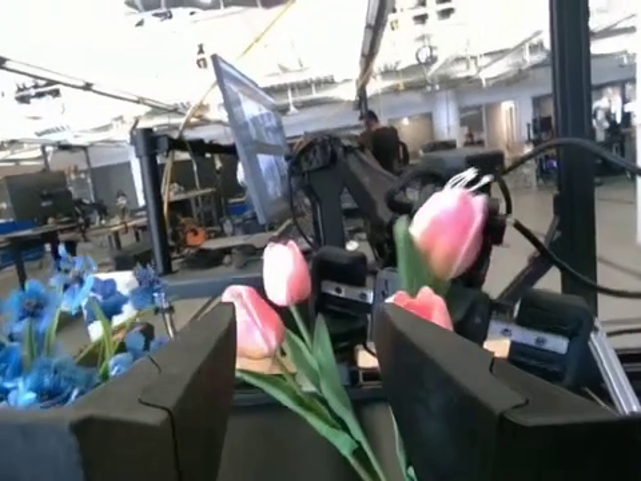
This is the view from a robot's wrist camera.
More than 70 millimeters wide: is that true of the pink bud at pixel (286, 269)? no
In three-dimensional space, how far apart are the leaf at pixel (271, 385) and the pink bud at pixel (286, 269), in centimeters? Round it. about 8 centimeters
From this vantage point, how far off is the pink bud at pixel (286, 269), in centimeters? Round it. about 30 centimeters
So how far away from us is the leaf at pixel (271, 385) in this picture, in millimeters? about 273 millimeters
